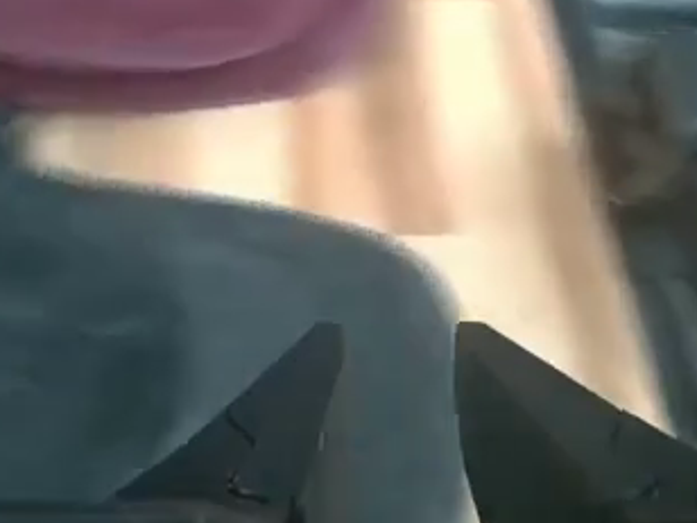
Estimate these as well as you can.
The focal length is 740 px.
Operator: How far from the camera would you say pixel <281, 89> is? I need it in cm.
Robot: I'd say 26.5cm.
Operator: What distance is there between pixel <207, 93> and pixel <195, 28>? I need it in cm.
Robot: It's about 2.6cm.
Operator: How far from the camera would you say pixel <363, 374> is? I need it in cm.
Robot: It's about 20.8cm away.
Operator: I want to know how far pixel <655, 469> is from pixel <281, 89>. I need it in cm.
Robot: Looks like 22.2cm.
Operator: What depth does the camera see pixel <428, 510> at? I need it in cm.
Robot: I'd say 20.7cm.
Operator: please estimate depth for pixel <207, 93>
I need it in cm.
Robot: The depth is 25.8cm.
